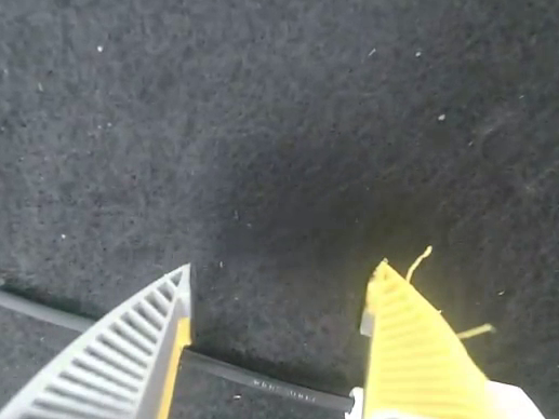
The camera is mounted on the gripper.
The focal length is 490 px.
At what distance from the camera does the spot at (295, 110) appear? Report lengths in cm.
Approx. 12.2 centimetres.
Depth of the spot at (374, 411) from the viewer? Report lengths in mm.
Approx. 81 millimetres.
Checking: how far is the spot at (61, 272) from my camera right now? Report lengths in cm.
Approx. 13.1 centimetres.
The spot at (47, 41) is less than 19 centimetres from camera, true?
Yep.
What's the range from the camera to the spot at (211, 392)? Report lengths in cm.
Approx. 15.1 centimetres.
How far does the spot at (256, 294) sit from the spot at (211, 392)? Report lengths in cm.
Approx. 3.7 centimetres.
